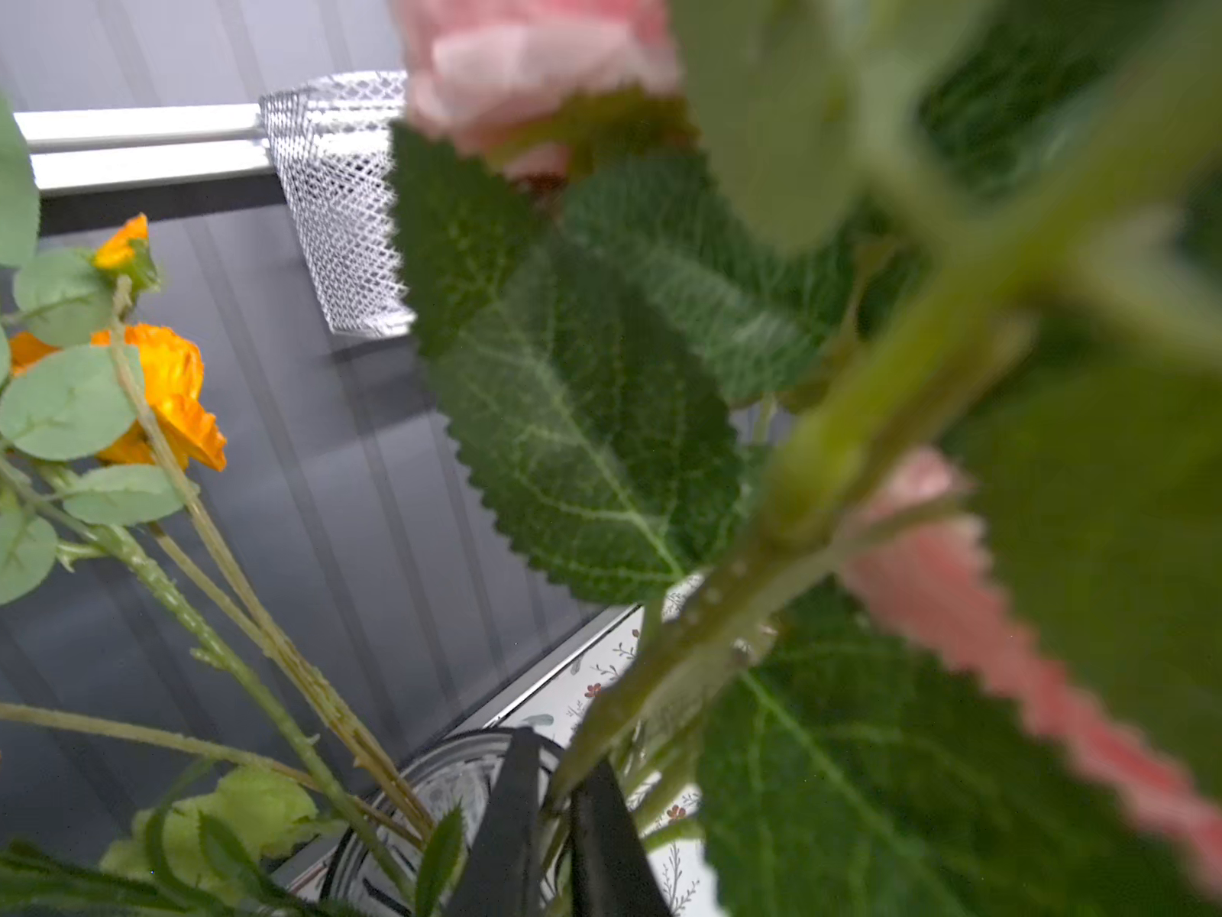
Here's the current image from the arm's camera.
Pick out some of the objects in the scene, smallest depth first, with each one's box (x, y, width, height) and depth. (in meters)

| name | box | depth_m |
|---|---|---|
| green eucalyptus stem | [99, 527, 311, 368] | 0.165 |
| orange artificial flower | [93, 213, 55, 60] | 0.174 |
| orange artificial flower | [9, 324, 217, 147] | 0.189 |

